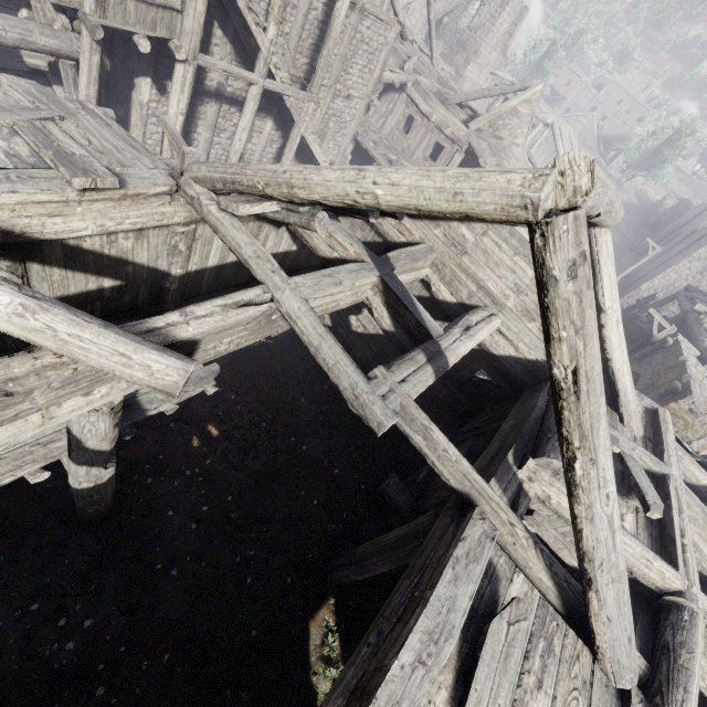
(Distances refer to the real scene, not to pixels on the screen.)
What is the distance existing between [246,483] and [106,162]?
275 inches

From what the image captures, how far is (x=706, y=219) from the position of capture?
35.5 metres

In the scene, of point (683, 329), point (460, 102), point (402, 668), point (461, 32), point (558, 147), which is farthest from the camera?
point (461, 32)

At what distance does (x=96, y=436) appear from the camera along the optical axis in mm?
4250

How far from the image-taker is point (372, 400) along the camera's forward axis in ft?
15.2

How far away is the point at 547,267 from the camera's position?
3.01m

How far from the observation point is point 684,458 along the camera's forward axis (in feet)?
26.3

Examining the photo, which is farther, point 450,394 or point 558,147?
point 558,147

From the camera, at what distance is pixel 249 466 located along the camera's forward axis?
8.77 meters

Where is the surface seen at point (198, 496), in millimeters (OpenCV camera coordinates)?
(-3507, 3233, 7988)

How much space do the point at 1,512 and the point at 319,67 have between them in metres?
15.3

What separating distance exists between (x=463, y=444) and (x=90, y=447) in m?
6.83

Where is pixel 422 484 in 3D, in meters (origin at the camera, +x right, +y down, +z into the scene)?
(1.44, 2.74, 7.39)

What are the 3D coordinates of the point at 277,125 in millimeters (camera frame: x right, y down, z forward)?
(-3373, -10169, 15758)

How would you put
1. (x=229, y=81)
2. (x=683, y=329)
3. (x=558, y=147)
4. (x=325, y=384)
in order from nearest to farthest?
(x=325, y=384)
(x=229, y=81)
(x=683, y=329)
(x=558, y=147)

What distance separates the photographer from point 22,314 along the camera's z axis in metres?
2.89

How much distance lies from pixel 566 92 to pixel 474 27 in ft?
110

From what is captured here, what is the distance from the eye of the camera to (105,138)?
530 centimetres

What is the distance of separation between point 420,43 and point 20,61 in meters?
25.7

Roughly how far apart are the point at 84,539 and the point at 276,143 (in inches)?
651

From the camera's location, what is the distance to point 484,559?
400 cm

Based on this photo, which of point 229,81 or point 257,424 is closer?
point 257,424

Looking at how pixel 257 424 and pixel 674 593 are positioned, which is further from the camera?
pixel 257 424
